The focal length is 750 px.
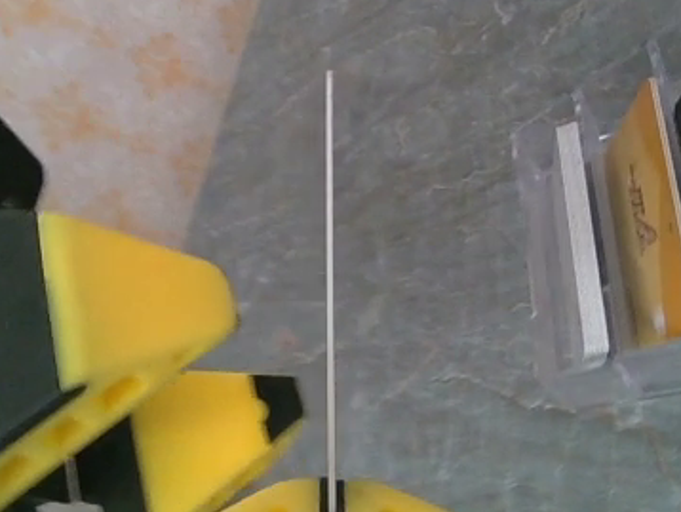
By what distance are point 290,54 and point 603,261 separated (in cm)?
35.0

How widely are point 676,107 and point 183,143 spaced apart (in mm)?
480

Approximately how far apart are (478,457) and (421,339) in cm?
6.6

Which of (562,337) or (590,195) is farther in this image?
(562,337)

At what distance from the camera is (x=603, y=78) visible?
32.4cm

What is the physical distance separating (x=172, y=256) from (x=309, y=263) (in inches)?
12.02

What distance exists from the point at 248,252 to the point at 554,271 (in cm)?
27.3

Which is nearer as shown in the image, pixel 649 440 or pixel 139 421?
pixel 139 421

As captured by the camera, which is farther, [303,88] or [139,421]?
[303,88]

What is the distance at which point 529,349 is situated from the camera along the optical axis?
316mm

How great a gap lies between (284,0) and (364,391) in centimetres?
32.7

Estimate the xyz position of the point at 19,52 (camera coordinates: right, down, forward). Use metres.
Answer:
(-0.249, -0.158, 0.572)

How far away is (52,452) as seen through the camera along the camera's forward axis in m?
0.14

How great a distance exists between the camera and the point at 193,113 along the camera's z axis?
66.2cm

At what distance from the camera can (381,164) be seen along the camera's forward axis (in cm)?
42.5

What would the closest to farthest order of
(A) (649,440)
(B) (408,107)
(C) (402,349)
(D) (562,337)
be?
(A) (649,440), (D) (562,337), (C) (402,349), (B) (408,107)

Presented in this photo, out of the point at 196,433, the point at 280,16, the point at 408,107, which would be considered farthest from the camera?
the point at 280,16

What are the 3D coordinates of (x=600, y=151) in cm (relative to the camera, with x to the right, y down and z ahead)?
(10.0, -4.0, 28.5)

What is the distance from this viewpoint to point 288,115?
0.52 m

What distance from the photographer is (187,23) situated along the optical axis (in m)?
0.65

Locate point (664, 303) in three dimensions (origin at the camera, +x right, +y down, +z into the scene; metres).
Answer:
(0.100, 0.015, 0.228)

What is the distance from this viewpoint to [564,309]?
0.924ft

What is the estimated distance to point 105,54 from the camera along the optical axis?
2.007 feet
